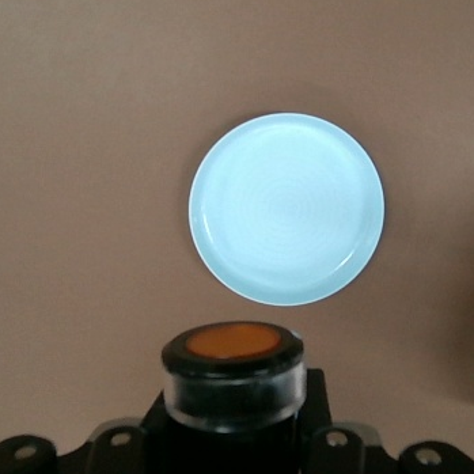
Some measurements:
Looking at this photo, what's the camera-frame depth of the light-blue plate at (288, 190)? It's 51.3cm away.
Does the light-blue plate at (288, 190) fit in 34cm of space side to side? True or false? True.
